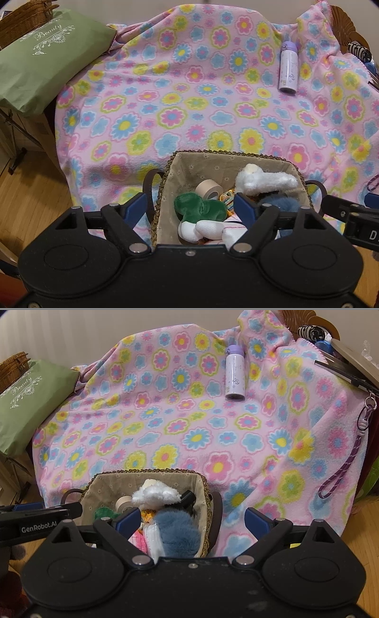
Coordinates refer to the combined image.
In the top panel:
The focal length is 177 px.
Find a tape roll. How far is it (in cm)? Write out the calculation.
Location: (208, 191)
Opposite edges: (199, 183), (218, 197)
Span in the image = √((218 - 199)² + (197 - 183)²) = 24 px
Actual span ≈ 4.3 cm
Depth = focal length × actual span / span in the image = 177 × 4.3 / 24 = 31.7 cm
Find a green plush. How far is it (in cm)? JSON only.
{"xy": [199, 208], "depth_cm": 26.3}
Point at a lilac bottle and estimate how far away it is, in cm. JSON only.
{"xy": [289, 69], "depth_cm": 46.1}
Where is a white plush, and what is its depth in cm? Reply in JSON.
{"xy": [262, 180], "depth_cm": 24.7}
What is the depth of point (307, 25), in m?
0.371
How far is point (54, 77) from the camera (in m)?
0.309
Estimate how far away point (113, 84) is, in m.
0.472
